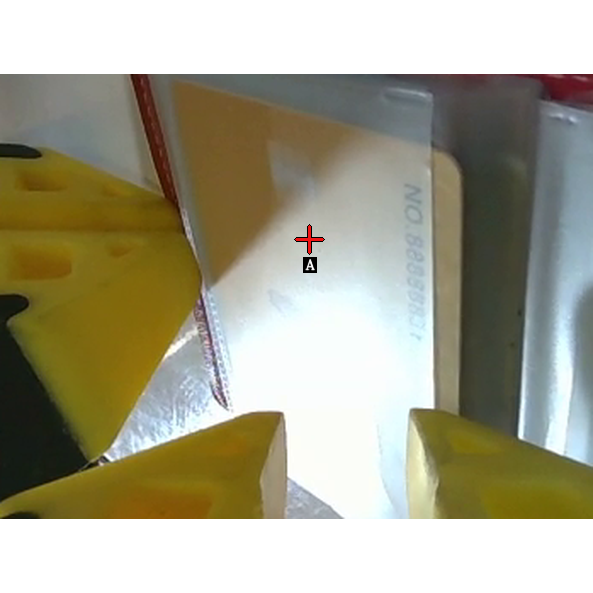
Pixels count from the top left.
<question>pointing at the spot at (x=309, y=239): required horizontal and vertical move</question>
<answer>0.6 centimeters to the left; 1.9 centimeters up</answer>
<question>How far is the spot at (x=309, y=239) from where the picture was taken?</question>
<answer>roughly 10.6 centimeters</answer>
